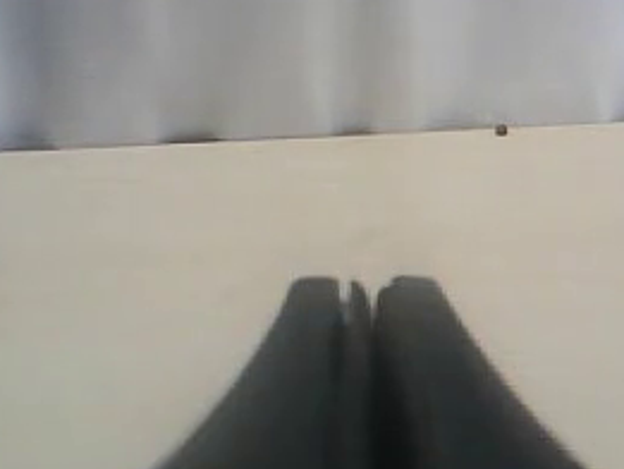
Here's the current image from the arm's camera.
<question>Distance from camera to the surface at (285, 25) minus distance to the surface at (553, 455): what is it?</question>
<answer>22.1 inches</answer>
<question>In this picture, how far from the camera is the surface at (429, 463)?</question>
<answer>3.3 inches</answer>
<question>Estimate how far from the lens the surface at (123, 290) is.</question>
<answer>21.7 inches</answer>
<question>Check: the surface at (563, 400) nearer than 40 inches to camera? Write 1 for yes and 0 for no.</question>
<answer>1</answer>
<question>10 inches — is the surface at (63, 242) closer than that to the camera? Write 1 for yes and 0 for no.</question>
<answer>0</answer>
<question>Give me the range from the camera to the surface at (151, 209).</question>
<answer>24.4 inches</answer>
